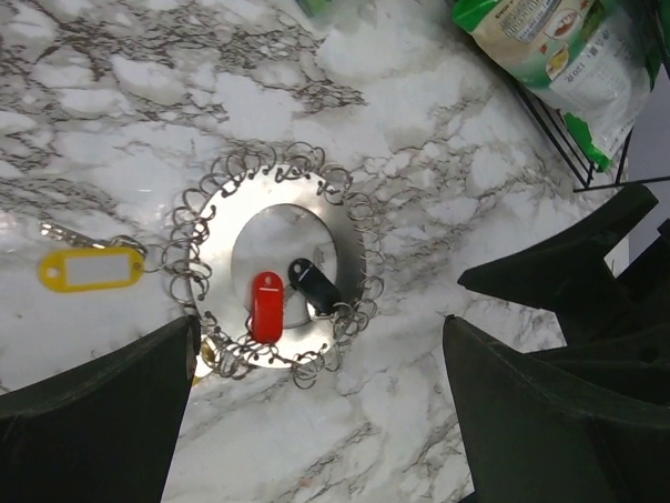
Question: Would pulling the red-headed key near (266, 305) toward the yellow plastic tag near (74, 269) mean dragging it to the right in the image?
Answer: no

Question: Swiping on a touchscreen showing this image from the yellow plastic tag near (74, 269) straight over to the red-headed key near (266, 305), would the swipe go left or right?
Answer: right

